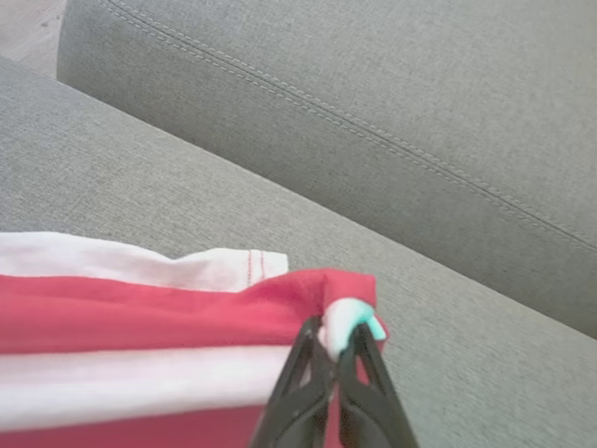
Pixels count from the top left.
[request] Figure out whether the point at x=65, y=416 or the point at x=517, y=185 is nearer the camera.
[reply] point at x=65, y=416
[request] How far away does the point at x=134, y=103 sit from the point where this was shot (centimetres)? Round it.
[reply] 38
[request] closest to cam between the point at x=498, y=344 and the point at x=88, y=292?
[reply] point at x=88, y=292
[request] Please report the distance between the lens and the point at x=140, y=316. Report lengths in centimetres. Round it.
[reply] 14
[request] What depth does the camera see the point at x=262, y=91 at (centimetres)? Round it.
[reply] 35
